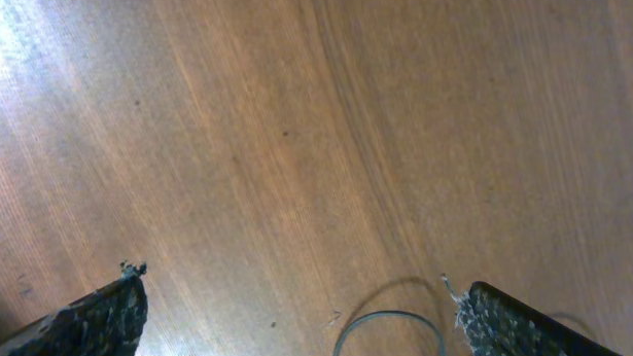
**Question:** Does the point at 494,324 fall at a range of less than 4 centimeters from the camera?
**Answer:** no

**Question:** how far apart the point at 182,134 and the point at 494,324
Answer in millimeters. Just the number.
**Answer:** 240

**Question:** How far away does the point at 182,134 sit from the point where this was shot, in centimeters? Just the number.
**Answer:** 25.8

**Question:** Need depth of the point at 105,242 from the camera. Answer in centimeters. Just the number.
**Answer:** 25.6

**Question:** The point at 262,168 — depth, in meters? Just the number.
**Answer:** 0.271

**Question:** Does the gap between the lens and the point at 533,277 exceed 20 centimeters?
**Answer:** yes

